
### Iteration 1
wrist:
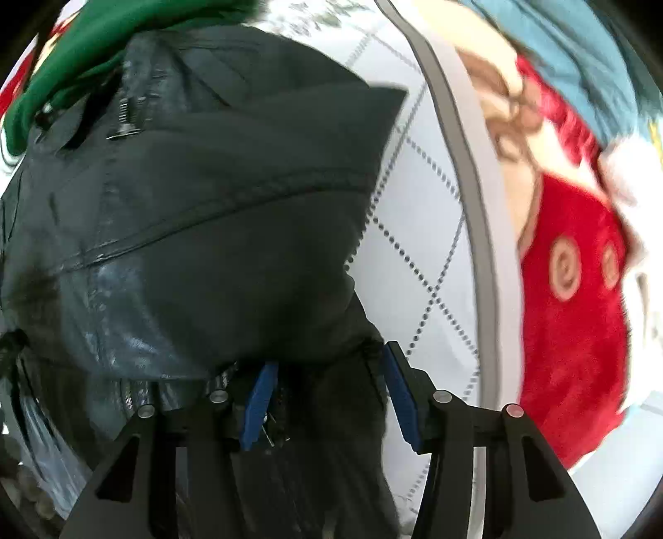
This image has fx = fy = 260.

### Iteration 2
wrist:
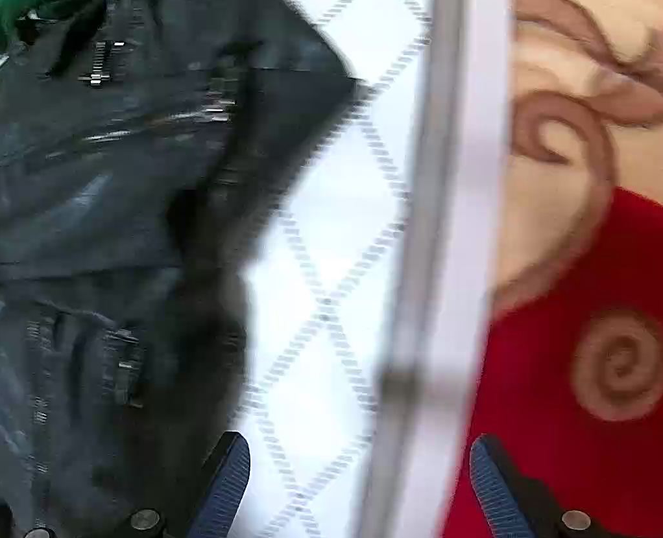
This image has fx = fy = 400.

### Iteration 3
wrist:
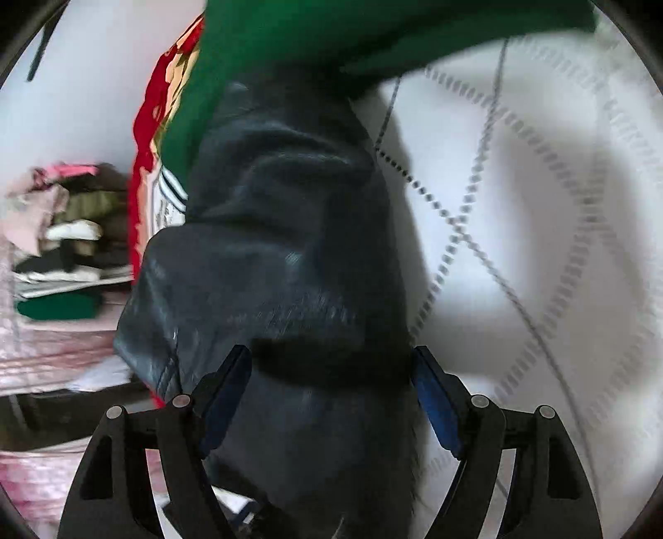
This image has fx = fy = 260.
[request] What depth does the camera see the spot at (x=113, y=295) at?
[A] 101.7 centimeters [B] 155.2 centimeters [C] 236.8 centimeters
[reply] [A] 101.7 centimeters
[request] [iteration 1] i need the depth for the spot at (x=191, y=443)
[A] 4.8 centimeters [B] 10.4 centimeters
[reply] [A] 4.8 centimeters
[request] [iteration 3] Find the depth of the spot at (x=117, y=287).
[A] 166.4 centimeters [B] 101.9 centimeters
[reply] [B] 101.9 centimeters
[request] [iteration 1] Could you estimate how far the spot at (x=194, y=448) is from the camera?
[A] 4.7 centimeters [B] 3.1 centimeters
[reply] [A] 4.7 centimeters
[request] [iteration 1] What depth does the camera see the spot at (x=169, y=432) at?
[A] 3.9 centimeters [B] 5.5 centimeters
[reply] [B] 5.5 centimeters
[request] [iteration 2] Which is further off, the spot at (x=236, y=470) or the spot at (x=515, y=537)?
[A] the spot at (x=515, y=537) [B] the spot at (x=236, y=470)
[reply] [B] the spot at (x=236, y=470)
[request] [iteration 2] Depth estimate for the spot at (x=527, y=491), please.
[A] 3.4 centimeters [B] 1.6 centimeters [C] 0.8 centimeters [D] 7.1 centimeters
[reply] [D] 7.1 centimeters
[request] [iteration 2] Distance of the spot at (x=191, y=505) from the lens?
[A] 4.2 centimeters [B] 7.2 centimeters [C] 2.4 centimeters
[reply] [B] 7.2 centimeters
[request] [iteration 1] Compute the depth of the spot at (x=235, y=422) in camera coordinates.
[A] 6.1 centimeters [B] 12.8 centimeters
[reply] [A] 6.1 centimeters
